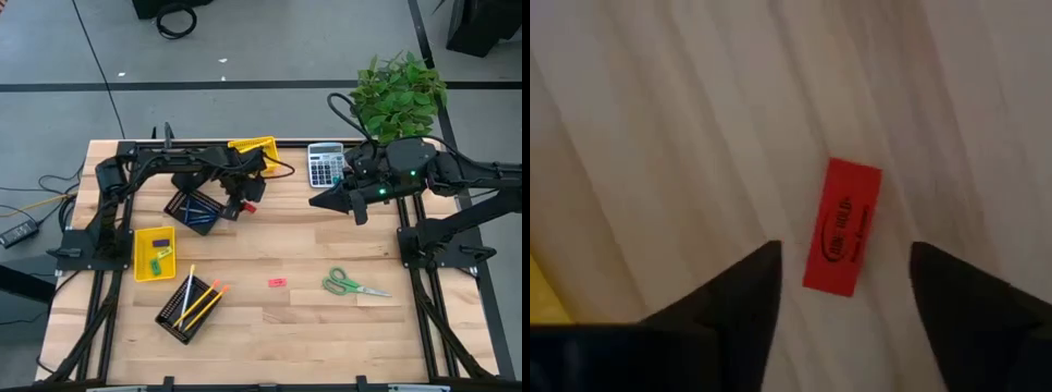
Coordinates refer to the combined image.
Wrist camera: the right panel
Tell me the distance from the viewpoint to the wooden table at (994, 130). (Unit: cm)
Estimated at 12.7 cm.
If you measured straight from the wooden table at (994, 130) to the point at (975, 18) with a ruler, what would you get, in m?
Roughly 0.042 m.
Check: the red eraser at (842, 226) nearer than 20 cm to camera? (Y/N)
Y
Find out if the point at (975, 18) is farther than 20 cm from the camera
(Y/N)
N
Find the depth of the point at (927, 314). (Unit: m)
I'd estimate 0.090 m.
